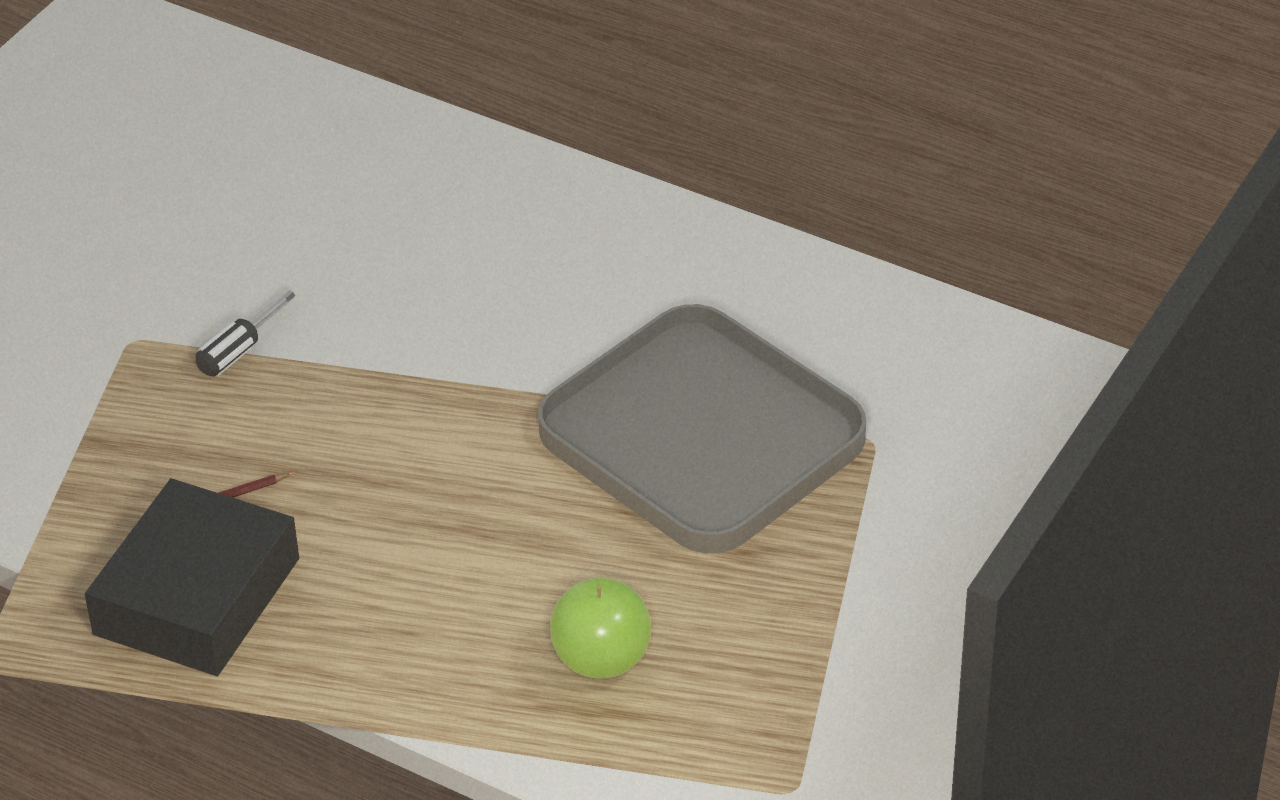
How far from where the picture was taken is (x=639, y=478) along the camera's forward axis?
2585 millimetres

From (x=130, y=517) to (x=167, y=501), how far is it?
0.068 meters

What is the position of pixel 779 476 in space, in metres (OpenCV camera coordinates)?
(0.109, 0.060, 2.584)

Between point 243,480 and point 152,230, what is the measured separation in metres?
0.316

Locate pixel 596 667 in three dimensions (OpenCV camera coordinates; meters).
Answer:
(-0.032, 0.195, 2.407)

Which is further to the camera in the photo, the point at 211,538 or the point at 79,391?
the point at 79,391

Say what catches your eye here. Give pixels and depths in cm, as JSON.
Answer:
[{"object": "box", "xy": [192, 576], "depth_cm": 245.9}]

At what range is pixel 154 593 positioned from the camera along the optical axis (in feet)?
8.029

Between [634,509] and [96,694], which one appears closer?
[634,509]

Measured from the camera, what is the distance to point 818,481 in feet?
8.448

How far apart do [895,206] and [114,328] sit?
1324mm

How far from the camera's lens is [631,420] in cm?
263.2

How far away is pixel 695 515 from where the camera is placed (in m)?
2.556

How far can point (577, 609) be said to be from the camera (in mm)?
2405

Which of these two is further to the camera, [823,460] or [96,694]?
[96,694]

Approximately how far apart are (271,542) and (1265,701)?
906 mm

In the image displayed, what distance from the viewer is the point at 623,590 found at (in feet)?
7.935

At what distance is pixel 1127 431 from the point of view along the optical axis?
2076 mm
